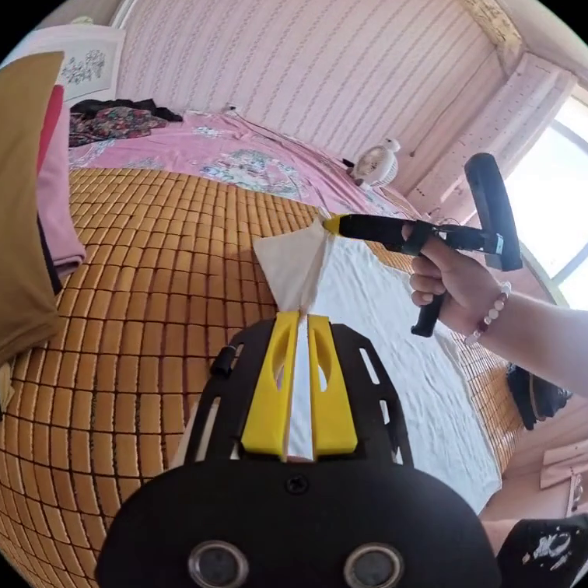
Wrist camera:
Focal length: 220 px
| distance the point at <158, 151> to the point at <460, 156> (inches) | 86.7 |
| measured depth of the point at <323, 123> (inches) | 52.9 |
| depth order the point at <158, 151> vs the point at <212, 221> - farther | point at <158, 151> |
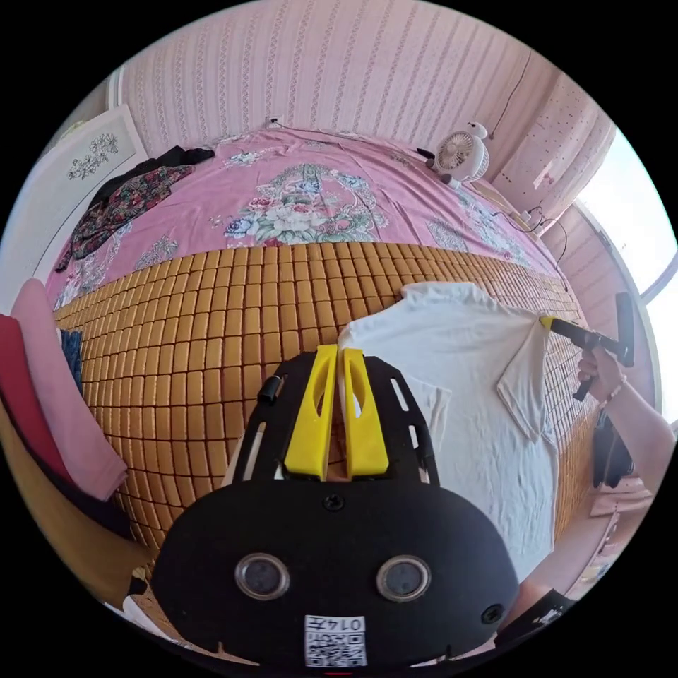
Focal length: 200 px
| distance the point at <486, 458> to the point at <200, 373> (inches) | 16.3 |
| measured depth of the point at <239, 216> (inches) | 12.3 |
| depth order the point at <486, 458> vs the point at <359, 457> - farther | point at <486, 458> |
